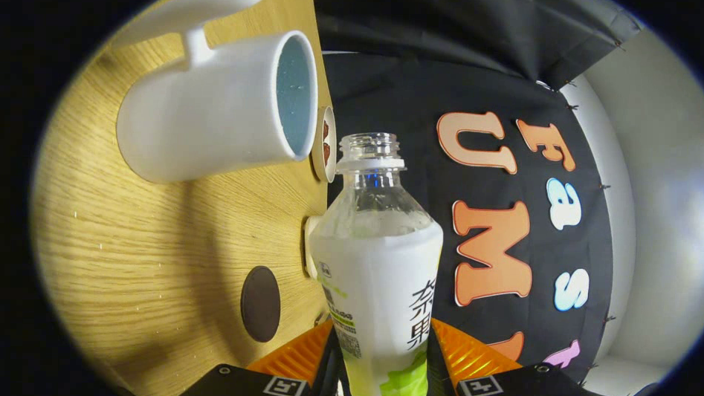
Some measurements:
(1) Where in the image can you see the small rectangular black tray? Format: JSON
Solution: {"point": null}
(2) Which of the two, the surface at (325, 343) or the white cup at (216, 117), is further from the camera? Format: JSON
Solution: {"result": "surface at (325, 343)"}
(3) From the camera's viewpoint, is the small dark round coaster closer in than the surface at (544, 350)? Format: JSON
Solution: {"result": true}
